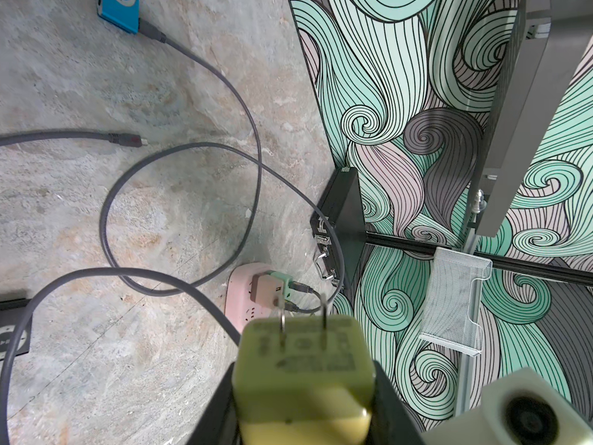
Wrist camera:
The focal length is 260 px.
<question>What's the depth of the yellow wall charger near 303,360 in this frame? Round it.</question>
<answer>From where the picture was taken, the yellow wall charger near 303,360 is about 8 centimeters away.</answer>
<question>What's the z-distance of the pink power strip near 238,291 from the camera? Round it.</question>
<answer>In this image, the depth of the pink power strip near 238,291 is roughly 40 centimeters.</answer>
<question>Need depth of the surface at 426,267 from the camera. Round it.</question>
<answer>Looking through the camera, the surface at 426,267 is about 89 centimeters away.</answer>
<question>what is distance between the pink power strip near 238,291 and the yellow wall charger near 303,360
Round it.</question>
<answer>Measured point to point, the pink power strip near 238,291 and the yellow wall charger near 303,360 are 34 centimeters apart.</answer>
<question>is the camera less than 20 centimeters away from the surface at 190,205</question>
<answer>no</answer>
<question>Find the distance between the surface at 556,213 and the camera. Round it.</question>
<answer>The range from the camera to the surface at 556,213 is 61 centimeters.</answer>
